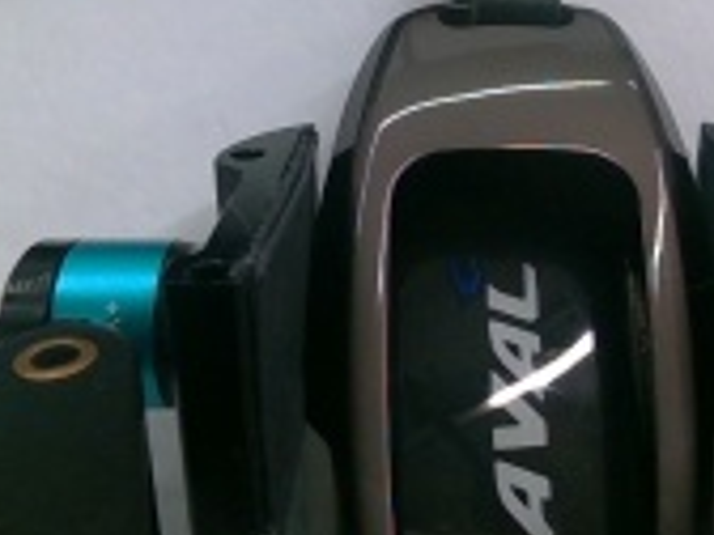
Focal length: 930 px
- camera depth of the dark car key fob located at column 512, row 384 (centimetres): 8.4
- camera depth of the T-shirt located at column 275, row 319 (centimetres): Not visible
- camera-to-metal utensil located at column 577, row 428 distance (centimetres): Not in view
